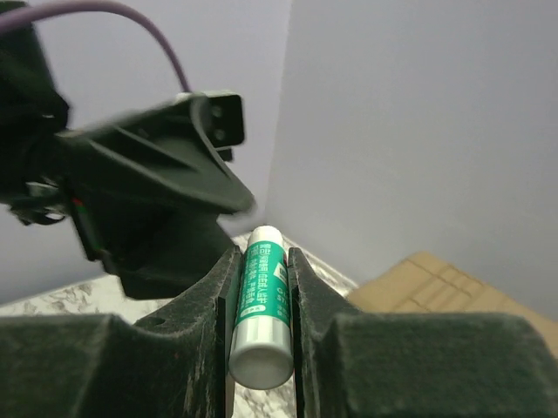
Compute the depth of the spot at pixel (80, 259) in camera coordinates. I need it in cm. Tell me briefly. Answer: Maybe 70.1 cm.
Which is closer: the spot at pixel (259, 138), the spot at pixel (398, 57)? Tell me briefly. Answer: The spot at pixel (398, 57) is in front.
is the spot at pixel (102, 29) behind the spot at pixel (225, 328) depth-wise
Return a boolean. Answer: True
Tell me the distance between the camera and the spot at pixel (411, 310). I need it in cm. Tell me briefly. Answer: The depth is 42.2 cm.
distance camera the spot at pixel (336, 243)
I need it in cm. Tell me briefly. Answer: The spot at pixel (336, 243) sits about 84.7 cm away.
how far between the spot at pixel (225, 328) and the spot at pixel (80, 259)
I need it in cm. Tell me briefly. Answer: Straight line: 73.0 cm.
